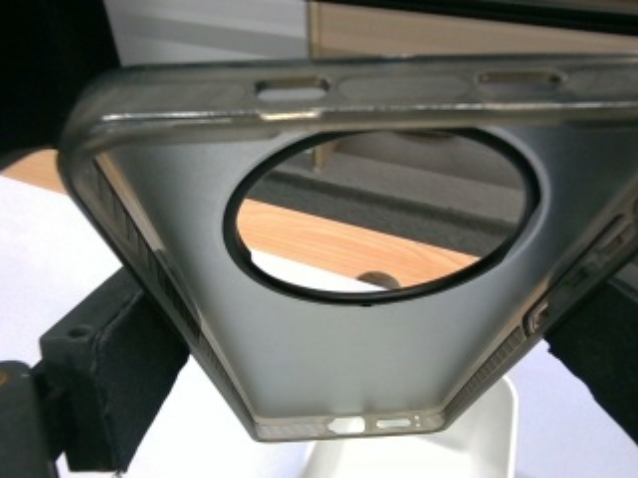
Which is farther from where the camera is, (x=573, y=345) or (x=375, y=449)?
(x=375, y=449)

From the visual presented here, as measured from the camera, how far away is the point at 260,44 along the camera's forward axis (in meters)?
1.43

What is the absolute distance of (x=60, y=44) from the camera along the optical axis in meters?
1.27

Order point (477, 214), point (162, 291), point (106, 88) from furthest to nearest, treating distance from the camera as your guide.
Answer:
point (477, 214), point (162, 291), point (106, 88)

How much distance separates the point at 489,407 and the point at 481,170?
1.59 meters

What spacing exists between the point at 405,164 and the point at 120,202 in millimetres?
1754

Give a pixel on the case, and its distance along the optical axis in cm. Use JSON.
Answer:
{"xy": [387, 247], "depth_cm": 47.6}

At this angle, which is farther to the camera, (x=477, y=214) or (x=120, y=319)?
(x=477, y=214)

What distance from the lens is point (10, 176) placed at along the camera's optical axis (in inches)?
23.35

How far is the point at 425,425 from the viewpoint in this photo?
15.7cm

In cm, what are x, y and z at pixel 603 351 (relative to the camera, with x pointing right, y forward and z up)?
(5.2, 7.7, -2.1)

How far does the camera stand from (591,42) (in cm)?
108.8

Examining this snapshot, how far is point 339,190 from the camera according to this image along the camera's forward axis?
162.5 centimetres

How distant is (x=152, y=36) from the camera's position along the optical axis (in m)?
1.52

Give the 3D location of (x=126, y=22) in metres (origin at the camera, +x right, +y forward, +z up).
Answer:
(-0.668, 1.513, 0.752)

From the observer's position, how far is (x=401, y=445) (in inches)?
11.98

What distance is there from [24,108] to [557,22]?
1346 mm

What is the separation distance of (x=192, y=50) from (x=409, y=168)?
0.91 metres
